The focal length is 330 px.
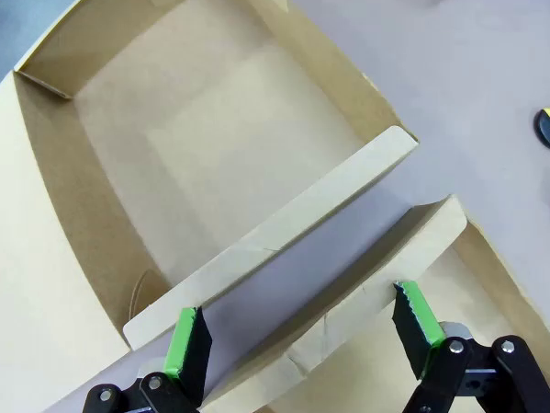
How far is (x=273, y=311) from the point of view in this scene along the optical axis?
23.6 centimetres

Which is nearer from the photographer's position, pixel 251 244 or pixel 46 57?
pixel 251 244

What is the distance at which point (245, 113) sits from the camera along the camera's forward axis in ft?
0.823

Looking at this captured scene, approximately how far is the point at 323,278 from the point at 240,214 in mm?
77

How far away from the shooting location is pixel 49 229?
0.569 feet

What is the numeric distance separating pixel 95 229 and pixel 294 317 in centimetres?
15.3

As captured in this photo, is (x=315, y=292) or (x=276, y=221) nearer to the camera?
(x=276, y=221)

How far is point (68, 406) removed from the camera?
0.255m

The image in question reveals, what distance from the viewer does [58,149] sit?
21.3 cm

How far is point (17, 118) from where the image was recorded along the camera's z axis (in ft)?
0.608

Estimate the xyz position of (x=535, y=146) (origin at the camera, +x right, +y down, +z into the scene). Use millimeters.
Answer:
(222, -52, 219)

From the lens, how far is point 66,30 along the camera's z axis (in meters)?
0.208

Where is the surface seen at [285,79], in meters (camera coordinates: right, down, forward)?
(0.008, -0.100, 0.249)

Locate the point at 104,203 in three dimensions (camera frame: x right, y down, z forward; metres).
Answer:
(-0.133, -0.003, 0.236)

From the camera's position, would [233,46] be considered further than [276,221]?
Yes

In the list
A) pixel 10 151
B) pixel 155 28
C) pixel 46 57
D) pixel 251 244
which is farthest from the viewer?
pixel 155 28

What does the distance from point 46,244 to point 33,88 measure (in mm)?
145

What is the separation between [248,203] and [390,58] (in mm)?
164

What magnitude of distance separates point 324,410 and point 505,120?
278 millimetres

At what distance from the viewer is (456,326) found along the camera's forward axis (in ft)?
0.326

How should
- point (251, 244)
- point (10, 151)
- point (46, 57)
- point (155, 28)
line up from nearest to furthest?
point (251, 244) → point (10, 151) → point (46, 57) → point (155, 28)

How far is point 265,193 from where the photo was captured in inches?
9.62

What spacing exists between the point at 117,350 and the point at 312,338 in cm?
11.0
